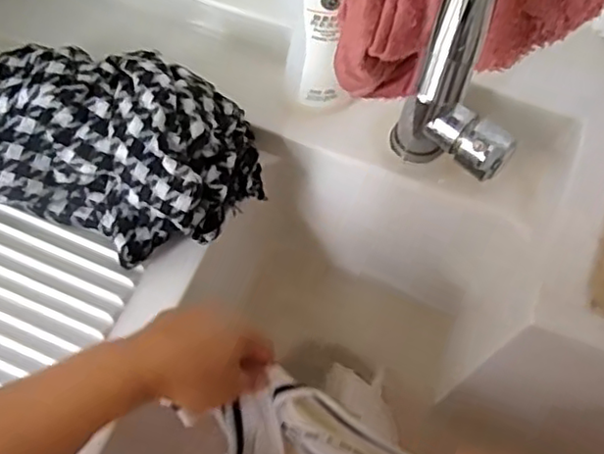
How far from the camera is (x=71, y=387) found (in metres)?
0.345

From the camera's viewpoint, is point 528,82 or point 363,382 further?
point 363,382

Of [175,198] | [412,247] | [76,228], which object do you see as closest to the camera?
[175,198]

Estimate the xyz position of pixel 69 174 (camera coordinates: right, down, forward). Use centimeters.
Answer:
(-18.6, -4.1, 50.3)

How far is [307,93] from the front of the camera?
55.8 cm

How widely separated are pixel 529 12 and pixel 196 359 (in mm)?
265

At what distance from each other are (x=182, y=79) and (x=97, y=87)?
6.7cm

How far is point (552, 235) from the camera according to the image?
1.684 feet

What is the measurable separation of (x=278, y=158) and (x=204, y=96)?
0.097 meters

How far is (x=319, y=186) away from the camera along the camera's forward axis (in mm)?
599

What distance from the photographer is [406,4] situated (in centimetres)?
33.5

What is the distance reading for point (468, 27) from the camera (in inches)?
11.00

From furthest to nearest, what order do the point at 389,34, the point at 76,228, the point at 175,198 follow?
the point at 76,228 > the point at 175,198 > the point at 389,34

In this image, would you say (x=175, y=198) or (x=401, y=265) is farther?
(x=401, y=265)

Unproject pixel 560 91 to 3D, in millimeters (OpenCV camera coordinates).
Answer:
(220, -114, 566)

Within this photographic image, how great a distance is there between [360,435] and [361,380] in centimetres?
16.6

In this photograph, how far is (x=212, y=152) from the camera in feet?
1.687

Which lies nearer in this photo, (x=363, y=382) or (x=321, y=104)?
(x=321, y=104)

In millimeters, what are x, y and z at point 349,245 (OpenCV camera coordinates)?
(46, 20, 641)

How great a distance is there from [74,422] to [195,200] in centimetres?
19.6

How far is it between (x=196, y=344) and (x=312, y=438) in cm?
12.5

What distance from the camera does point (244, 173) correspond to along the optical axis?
556 millimetres

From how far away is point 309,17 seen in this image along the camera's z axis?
486 mm
